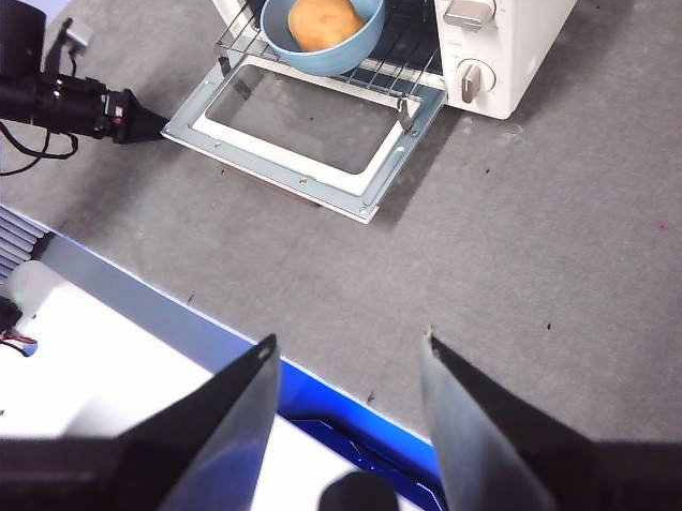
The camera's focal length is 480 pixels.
Between the blue bowl at (334, 61) and the orange-brown oval potato at (325, 20), what's the distance? 3.7 centimetres.
distance from camera to the blue bowl at (334, 61)? 43.2 centimetres.
How distant is the oven at (504, 53) from the spot at (113, 208)? 46.5 centimetres.
Figure out whether the oven at (504, 53) or the spot at (421, 128) is nearer the camera. The oven at (504, 53).
